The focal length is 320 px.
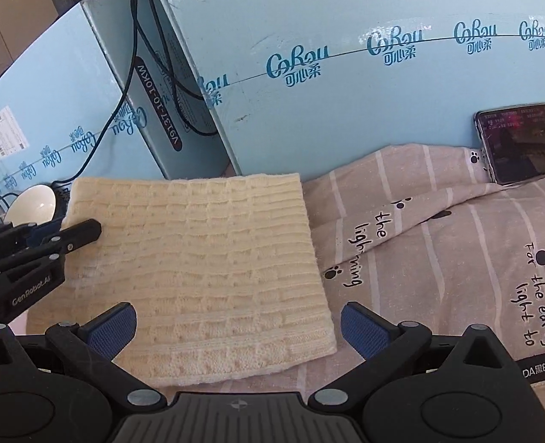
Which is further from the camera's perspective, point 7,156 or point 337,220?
point 7,156

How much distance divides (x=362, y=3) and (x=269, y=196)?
0.613 feet

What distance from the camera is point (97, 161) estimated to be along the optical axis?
0.343 m

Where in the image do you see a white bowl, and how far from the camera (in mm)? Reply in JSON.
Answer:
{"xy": [33, 200], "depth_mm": 392}

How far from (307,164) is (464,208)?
150mm

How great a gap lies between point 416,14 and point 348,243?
0.206 metres

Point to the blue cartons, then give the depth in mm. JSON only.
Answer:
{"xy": [333, 85], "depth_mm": 254}

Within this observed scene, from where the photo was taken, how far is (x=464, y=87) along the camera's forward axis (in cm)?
24.5

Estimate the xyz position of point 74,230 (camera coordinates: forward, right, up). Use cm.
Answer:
(21.3, -15.3, -0.6)

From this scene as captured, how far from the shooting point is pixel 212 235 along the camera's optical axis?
24.8 centimetres

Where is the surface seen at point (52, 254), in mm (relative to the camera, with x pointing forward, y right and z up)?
(183, -152, -23)

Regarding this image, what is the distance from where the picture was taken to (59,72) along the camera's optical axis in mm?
267

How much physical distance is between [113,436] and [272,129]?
26.9cm

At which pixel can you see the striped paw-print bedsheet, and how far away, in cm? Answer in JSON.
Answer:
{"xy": [460, 252], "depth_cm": 20.5}

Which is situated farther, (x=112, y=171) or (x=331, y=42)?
(x=112, y=171)

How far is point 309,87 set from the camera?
0.839 feet

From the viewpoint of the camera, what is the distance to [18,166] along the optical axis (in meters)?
0.396

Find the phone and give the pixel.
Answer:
[531, 141]

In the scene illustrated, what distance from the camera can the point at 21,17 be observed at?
4.912 feet

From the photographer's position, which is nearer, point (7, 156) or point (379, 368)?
point (379, 368)

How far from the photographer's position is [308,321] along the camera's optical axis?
0.195m
